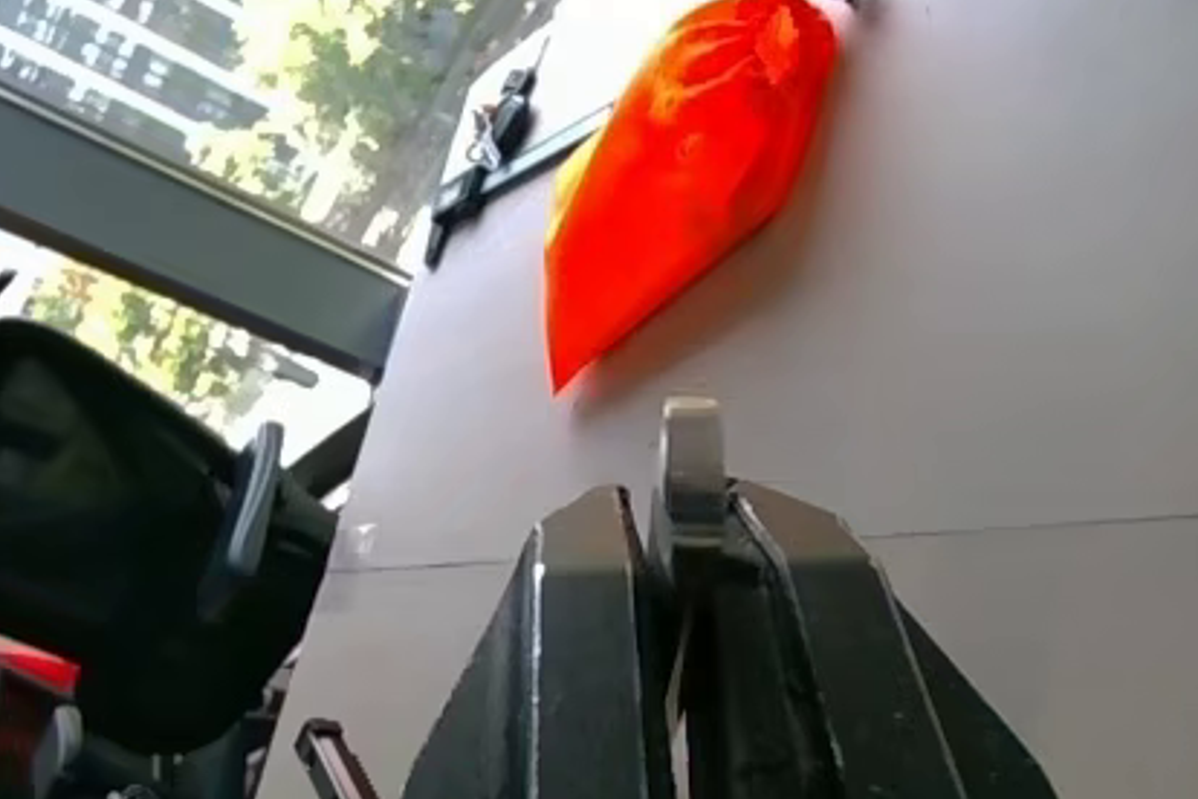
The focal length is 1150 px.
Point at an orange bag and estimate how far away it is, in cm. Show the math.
Pixel: (693, 163)
Edge pixels: (660, 41), (803, 154)
Size in the image = sqrt((803 - 660)^2 + (154 - 41)^2) = 182 px
Physical size ≈ 7.5 cm
Distance = focal length * physical size / size in the image = 1150 * 7.5 / 182 = 47.4 cm
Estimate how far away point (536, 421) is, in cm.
59.9
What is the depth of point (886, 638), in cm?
7.2
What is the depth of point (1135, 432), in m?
0.299
